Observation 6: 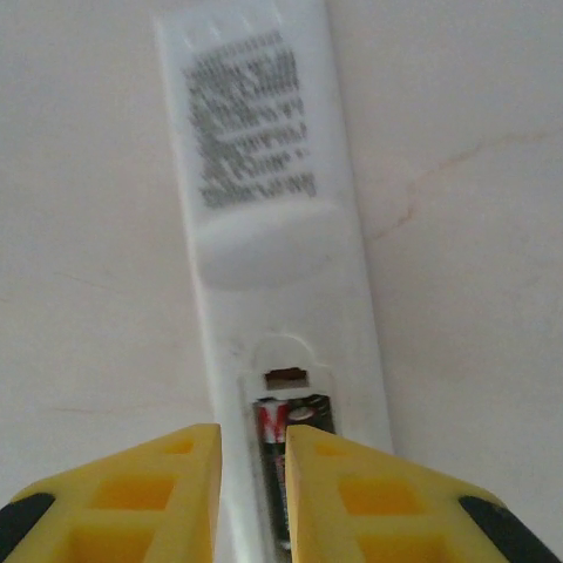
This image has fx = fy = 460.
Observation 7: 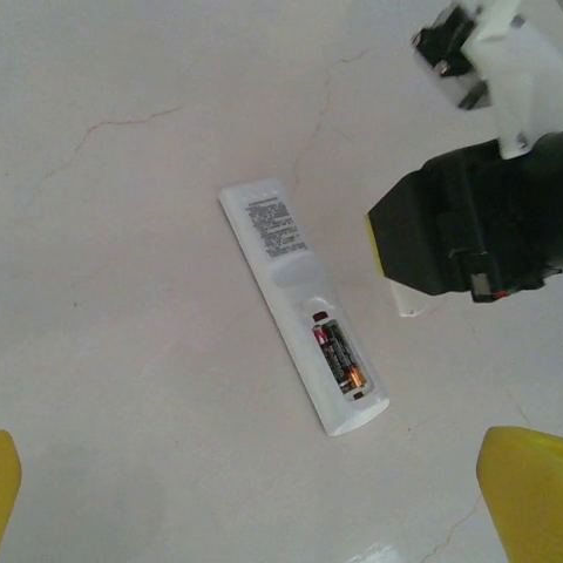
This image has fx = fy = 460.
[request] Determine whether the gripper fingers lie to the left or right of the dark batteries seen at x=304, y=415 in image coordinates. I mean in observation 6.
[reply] left
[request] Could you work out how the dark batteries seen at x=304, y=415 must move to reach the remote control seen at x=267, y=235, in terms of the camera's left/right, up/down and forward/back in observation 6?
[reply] left 1.0 cm, up 4.8 cm, forward 0.0 cm
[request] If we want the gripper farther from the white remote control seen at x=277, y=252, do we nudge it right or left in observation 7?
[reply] left
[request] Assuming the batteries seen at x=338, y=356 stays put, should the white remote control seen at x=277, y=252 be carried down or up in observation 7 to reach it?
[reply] down
